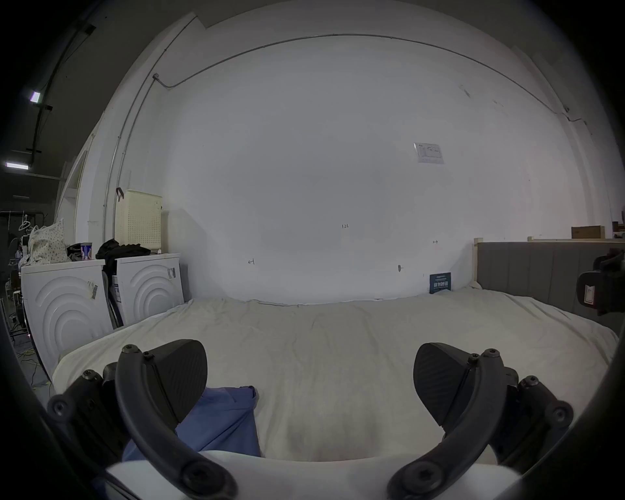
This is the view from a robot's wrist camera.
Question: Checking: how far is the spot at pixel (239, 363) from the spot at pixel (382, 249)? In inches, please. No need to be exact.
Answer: 39 in.

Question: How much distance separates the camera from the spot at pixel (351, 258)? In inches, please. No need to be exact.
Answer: 45 in.

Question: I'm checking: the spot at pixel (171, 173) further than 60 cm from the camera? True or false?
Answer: True.

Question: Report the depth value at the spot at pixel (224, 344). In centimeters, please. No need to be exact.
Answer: 56 cm.

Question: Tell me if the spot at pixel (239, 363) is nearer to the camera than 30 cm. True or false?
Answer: False.

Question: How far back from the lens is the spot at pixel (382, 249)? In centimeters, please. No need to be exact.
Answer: 111 cm.

